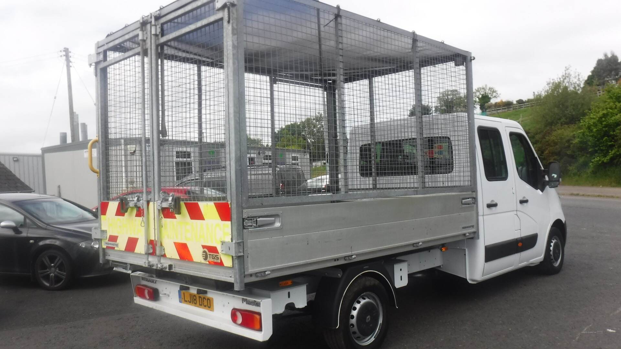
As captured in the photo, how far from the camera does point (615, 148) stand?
2834 cm

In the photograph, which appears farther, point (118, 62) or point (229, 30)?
point (118, 62)

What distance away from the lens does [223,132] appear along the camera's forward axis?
11.5 feet

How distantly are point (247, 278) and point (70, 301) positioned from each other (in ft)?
14.2

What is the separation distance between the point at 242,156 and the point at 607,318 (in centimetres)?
430

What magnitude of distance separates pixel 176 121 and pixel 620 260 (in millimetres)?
7592

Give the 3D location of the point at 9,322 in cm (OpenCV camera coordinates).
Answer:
(-343, 168, 573)

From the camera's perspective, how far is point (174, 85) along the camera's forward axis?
4.08m

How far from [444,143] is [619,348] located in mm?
2416

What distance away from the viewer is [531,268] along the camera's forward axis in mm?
7270

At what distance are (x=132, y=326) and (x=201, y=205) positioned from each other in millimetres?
2563

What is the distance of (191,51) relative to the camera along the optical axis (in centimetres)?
395

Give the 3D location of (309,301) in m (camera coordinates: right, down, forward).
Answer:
(-0.01, 1.07, 4.25)

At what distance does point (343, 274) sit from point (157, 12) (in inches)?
103

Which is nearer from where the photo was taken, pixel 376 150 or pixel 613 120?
pixel 376 150

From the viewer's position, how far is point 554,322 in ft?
17.0

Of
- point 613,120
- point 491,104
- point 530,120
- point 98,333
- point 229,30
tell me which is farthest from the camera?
point 491,104

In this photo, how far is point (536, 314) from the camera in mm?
5477

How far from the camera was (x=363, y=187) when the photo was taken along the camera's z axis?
446cm

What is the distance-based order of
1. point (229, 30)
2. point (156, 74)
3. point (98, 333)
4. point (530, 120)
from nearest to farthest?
point (229, 30)
point (156, 74)
point (98, 333)
point (530, 120)

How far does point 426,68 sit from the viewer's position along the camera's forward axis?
5168 mm

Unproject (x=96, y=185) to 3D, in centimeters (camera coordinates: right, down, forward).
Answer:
(-624, 33, 1469)

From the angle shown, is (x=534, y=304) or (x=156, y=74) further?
(x=534, y=304)
